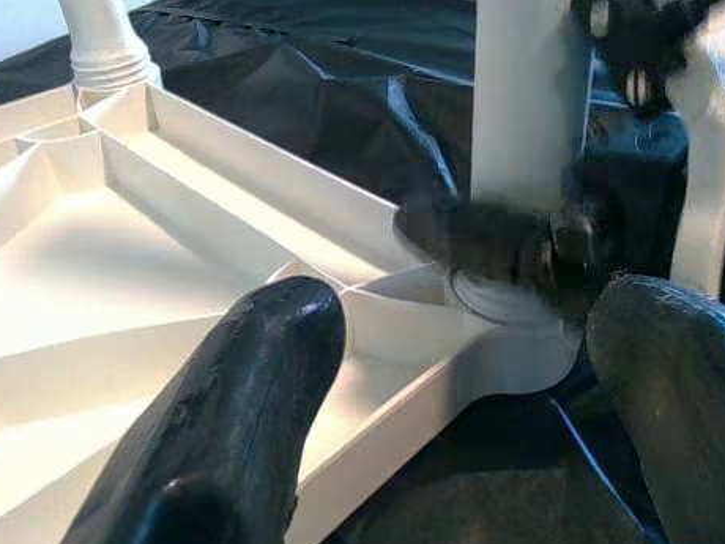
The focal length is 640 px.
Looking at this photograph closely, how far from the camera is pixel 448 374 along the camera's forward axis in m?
0.21

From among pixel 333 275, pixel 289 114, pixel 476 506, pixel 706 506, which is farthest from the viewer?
pixel 289 114

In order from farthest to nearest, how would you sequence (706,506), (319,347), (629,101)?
1. (629,101)
2. (319,347)
3. (706,506)

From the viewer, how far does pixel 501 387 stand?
229 mm

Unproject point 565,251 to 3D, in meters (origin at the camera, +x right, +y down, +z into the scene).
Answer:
(0.060, -0.006, 0.186)

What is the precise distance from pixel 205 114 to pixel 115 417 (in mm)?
196

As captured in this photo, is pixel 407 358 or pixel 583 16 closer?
pixel 583 16

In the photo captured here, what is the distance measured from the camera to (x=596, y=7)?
0.16 m

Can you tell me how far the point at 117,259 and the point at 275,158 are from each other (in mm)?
89

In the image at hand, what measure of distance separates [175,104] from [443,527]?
0.29 metres

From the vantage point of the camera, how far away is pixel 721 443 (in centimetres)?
6.6

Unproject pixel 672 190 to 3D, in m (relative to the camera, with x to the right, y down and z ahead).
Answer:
(0.087, -0.023, 0.172)

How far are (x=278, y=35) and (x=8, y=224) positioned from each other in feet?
1.04

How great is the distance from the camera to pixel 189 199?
0.31 meters

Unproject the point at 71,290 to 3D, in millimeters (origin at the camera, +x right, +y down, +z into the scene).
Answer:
(-125, 8, 288)

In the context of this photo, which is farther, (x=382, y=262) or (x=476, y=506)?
(x=382, y=262)

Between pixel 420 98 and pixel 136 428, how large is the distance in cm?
34.9

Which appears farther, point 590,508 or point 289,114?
point 289,114

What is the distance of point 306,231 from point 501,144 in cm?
14.9

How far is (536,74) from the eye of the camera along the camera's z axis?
17.9 cm

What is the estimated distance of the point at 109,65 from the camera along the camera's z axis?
39.0 cm

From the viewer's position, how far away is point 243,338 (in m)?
0.08

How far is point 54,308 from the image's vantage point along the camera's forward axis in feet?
0.92
